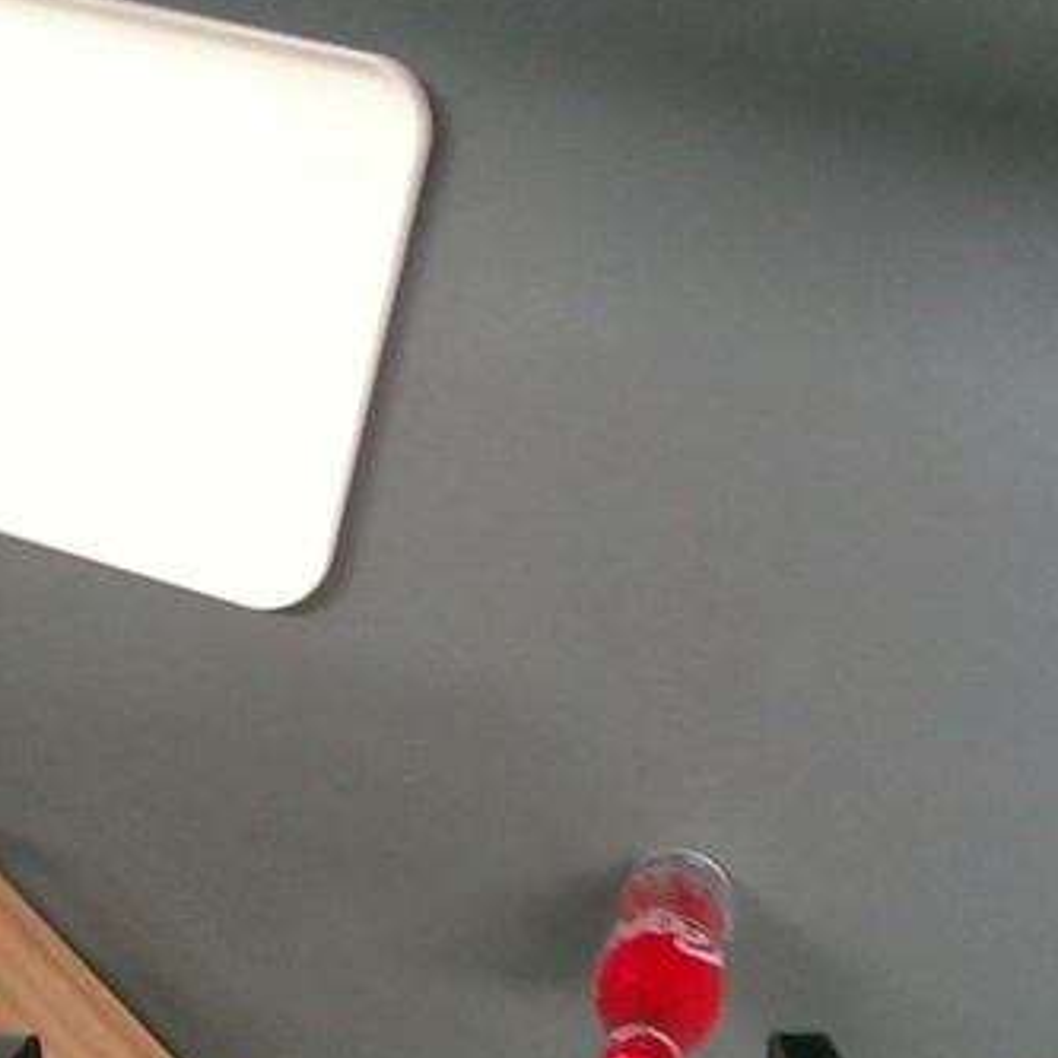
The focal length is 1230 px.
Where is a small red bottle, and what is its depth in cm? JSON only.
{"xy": [662, 954], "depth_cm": 49.5}
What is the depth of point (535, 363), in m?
0.582
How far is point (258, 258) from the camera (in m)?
0.602
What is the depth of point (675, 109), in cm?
54.9
